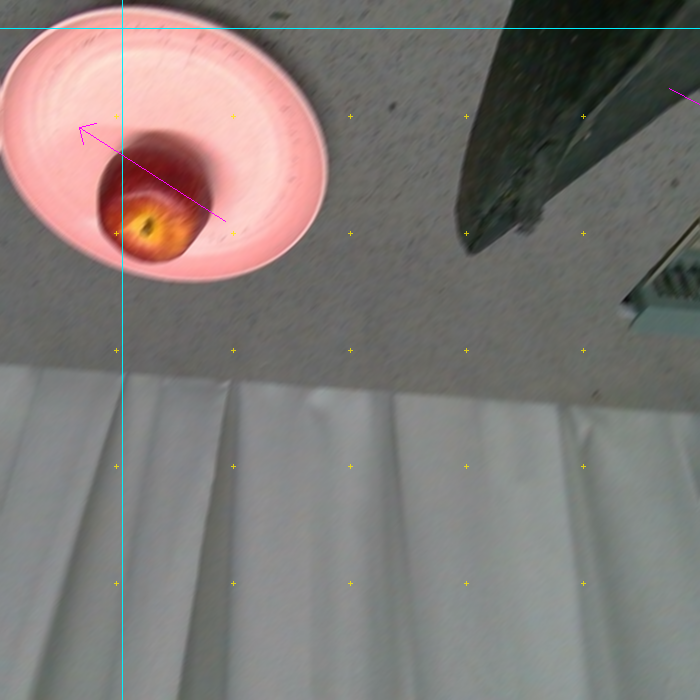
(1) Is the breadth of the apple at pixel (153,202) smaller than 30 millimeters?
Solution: No.
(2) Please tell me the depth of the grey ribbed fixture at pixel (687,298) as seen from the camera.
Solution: 572 millimeters.
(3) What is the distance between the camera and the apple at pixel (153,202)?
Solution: 379 millimeters.
